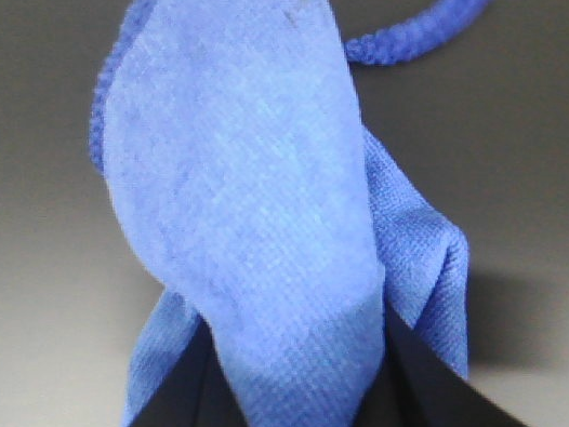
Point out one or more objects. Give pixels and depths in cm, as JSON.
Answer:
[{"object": "thin loop tag", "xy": [427, 26], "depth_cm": 18.4}]

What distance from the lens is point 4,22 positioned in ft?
0.643

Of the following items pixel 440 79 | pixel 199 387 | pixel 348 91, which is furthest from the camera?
pixel 440 79

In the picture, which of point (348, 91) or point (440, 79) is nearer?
point (348, 91)

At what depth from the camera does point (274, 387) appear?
0.080 m

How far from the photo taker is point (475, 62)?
0.614 ft

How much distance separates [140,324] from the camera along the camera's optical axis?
17.6cm

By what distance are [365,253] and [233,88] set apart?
0.040m

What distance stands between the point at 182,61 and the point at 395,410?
7.6 centimetres

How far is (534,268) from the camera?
175 millimetres

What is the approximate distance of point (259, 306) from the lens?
0.087m

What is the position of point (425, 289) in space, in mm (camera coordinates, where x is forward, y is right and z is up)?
(137, 36, -19)

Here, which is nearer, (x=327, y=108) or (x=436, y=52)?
(x=327, y=108)

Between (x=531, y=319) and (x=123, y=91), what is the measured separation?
0.460ft

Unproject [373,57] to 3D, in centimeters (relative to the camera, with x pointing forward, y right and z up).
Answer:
(18.5, 3.1, 5.5)

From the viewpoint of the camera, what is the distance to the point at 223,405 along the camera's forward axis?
0.081 meters

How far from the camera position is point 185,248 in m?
0.098

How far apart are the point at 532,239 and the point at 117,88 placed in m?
0.138
